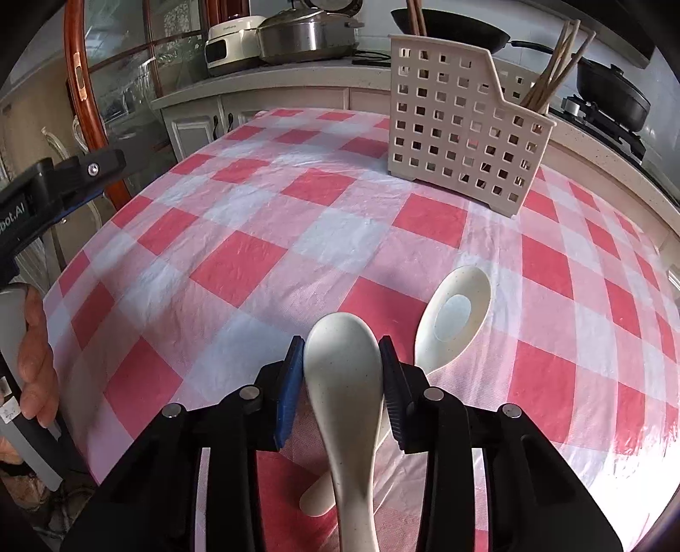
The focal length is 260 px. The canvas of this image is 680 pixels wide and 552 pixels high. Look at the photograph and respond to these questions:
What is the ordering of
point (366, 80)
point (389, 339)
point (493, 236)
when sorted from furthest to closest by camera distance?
point (366, 80) > point (493, 236) > point (389, 339)

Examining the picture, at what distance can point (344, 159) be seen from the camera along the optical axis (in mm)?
282

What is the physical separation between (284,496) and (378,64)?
1.978 feet

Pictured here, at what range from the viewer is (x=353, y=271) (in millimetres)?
174

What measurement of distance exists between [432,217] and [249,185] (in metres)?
0.186

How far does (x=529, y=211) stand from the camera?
0.735 ft

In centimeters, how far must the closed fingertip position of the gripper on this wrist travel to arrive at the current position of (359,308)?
3.5

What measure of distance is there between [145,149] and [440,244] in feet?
0.662

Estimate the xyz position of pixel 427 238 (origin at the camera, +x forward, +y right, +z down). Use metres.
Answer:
(0.193, 0.066, -0.032)

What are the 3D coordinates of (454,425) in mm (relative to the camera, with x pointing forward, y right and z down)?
(62, 32, 41)

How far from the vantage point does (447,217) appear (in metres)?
0.211

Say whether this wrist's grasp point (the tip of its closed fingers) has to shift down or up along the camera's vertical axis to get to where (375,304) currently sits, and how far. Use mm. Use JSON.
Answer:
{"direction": "up", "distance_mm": 22}

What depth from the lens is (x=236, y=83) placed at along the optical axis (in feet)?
1.481

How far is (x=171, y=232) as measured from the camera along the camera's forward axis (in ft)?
0.699

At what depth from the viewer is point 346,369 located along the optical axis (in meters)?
0.110

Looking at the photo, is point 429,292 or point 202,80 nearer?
point 429,292

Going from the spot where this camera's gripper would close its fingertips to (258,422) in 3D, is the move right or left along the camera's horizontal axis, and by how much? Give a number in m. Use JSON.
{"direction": "left", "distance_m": 0.027}

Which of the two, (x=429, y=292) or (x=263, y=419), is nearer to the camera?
(x=263, y=419)

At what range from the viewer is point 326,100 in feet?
1.419

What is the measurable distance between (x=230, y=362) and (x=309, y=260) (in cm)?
8.7

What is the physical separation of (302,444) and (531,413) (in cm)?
12.8

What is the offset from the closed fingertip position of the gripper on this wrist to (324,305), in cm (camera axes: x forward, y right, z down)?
(2.9, -1.1, -2.2)

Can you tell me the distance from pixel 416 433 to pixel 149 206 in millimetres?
349

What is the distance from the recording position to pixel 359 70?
34.4 centimetres

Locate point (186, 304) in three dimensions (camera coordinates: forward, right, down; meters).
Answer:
(0.160, -0.108, 0.017)

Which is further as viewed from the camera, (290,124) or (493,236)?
(290,124)

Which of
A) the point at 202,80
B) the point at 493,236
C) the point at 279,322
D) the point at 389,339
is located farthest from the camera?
the point at 202,80
